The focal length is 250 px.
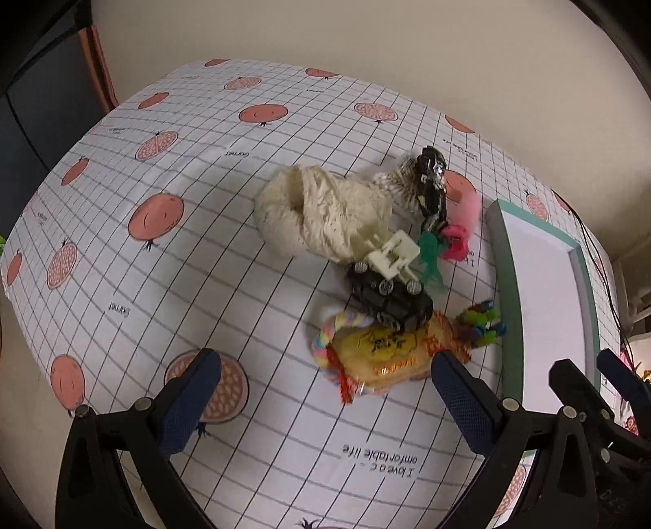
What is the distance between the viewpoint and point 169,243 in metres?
0.21

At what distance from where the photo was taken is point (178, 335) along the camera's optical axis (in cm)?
17.7

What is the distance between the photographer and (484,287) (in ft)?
0.74

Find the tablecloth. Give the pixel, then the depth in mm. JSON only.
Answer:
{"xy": [171, 261], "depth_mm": 200}

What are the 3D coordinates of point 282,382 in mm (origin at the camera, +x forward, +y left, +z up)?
(174, 32, -77)

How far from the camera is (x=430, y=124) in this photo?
13.40 inches

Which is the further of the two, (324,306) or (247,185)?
(247,185)

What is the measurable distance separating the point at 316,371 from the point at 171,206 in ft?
0.72

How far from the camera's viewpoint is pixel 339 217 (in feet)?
0.63

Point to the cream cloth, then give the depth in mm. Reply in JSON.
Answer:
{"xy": [322, 216], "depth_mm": 189}

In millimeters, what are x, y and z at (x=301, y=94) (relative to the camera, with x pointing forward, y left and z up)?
(332, 38, 309)

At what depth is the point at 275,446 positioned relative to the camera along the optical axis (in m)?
0.15

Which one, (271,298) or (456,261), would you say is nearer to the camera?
(271,298)

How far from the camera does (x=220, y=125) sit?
0.928ft

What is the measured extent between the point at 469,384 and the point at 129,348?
243 millimetres

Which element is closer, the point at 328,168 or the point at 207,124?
the point at 328,168

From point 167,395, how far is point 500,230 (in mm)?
323

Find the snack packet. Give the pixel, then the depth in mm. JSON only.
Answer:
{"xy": [382, 358], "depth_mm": 152}

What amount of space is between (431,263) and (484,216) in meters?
0.15

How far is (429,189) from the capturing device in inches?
8.12
